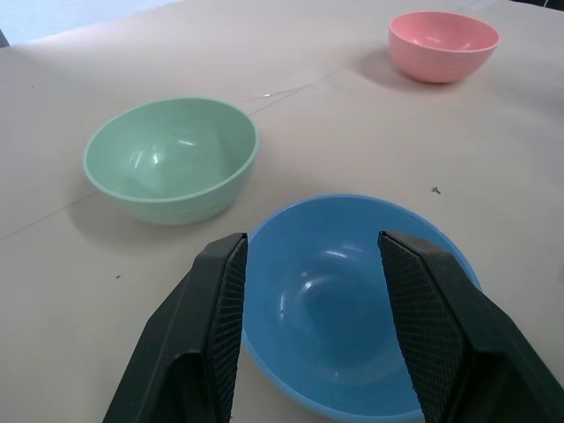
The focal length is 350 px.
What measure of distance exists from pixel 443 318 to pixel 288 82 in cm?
41.3

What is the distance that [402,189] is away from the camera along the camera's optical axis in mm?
302

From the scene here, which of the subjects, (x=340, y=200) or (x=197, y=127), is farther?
(x=197, y=127)

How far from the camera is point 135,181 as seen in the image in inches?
12.06

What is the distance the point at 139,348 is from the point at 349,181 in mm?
268

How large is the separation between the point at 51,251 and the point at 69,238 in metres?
0.01

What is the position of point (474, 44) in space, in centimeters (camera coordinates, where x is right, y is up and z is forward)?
(24.9, 21.9, 44.5)

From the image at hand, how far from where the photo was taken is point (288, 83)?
43.2 cm

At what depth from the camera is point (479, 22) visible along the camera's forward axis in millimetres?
437

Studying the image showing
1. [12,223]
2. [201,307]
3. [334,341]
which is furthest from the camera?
[12,223]

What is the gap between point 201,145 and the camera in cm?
33.1

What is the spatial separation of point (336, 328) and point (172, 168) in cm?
20.5

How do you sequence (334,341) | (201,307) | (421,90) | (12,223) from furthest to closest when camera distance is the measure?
(421,90) > (12,223) > (334,341) > (201,307)

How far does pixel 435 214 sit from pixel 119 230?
25.6 centimetres

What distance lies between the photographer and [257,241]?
0.20m

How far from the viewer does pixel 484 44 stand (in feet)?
1.41

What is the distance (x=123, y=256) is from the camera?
26.0cm

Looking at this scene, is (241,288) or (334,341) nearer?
(241,288)

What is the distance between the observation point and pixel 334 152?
1.117 ft

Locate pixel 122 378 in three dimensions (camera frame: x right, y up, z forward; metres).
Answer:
(-0.027, -0.028, 0.059)

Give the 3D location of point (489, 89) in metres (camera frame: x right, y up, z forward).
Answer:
(0.253, 0.151, 0.419)

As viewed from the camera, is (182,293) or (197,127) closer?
(182,293)

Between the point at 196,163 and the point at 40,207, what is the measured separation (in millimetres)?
137
